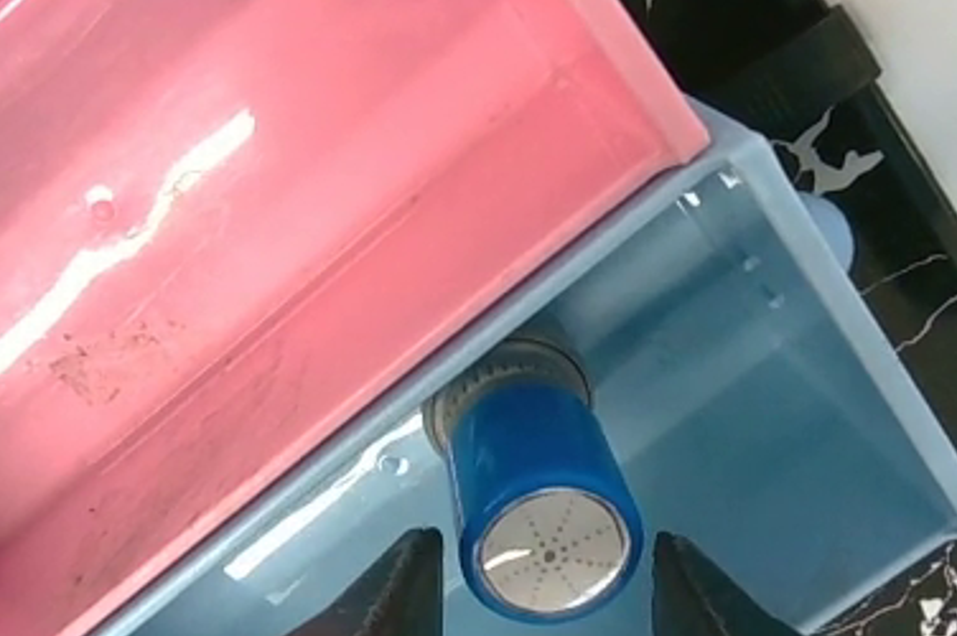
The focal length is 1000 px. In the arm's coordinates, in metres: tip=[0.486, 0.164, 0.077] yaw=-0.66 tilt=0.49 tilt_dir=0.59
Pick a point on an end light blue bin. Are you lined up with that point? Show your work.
End light blue bin: pixel (767, 426)
Spot straight below the gripper: (542, 555)
Error right in the picture ~ 0.051 m
Error up in the picture ~ 0.000 m
Picture right, in the arm's axes = (cos(yaw), sin(yaw)) = (cos(-0.66), sin(-0.66)) = (0.790, -0.613)
Picture up, in the arm's axes = (-sin(yaw), cos(yaw)) = (0.613, 0.790)
Move = error right * picture right + error up * picture up = 0.051 * (0.790, -0.613) + 0.000 * (0.613, 0.790) = (0.040, -0.031) m
Target = tip + move = (0.486, 0.164) + (0.040, -0.031) = (0.526, 0.133) m
Distance to move = sqrt(0.040**2 + (-0.031)**2) = 0.051 m
Lined up (within 0.02 m)? 0.051 >= 0.02, so no
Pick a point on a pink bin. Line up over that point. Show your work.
Pink bin: pixel (151, 120)
Spot straight below the gripper: (542, 555)
Error right in the picture ~ -0.059 m
Error up in the picture ~ 0.058 m
Picture right, in the arm's axes = (cos(yaw), sin(yaw)) = (cos(-0.66), sin(-0.66)) = (0.790, -0.613)
Picture up, in the arm's axes = (-sin(yaw), cos(yaw)) = (0.613, 0.790)
Move = error right * picture right + error up * picture up = -0.059 * (0.790, -0.613) + 0.058 * (0.613, 0.790) = (-0.011, 0.082) m
Target = tip + move = (0.486, 0.164) + (-0.011, 0.082) = (0.475, 0.246) m
Distance to move = sqrt((-0.011)**2 + 0.082**2) = 0.083 m
Lined up before the move (within 0.02 m)? 0.083 >= 0.02, so no
